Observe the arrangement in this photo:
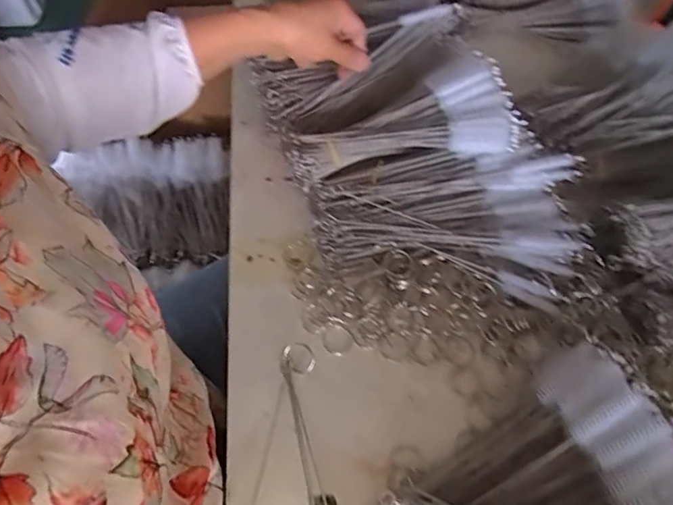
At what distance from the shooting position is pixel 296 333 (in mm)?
408

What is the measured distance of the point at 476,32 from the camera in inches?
23.50

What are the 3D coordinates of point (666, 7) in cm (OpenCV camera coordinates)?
(39.7, -29.4, 58.1)

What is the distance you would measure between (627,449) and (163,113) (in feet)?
1.463

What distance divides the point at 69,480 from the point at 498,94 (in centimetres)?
41.3

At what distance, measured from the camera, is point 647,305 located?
0.372m

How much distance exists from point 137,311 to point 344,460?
0.183 metres

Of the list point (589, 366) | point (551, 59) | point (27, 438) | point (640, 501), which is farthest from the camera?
point (551, 59)

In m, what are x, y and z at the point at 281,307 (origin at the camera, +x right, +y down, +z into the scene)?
(-0.047, 0.047, 0.421)

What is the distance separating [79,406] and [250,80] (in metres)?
0.399

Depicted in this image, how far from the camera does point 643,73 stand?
1.566 feet

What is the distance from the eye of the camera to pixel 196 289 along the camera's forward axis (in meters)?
0.524

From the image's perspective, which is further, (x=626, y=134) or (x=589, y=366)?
(x=626, y=134)

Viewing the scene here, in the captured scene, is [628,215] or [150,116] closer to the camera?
[628,215]

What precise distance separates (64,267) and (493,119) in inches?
13.78

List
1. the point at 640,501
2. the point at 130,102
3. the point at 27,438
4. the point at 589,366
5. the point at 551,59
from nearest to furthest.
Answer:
the point at 27,438 < the point at 640,501 < the point at 589,366 < the point at 130,102 < the point at 551,59

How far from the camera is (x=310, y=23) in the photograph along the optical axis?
450 millimetres

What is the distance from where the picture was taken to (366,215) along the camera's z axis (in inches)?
17.57

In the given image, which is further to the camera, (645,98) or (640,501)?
(645,98)

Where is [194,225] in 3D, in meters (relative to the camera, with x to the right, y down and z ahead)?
(-0.235, -0.045, 0.822)

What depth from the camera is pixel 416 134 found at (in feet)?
1.495

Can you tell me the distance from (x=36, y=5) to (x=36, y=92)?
1730 millimetres

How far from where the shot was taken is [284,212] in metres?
0.471
